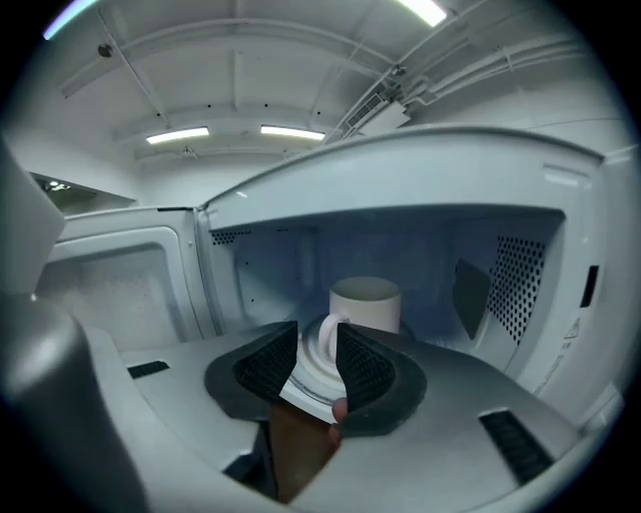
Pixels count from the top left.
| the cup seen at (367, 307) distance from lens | 0.4ft. |
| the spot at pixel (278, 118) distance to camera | 7.5ft. |
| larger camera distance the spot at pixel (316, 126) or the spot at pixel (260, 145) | The spot at pixel (260, 145). |
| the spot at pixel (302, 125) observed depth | 8.1ft. |
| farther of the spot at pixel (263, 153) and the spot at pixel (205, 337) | The spot at pixel (263, 153). |
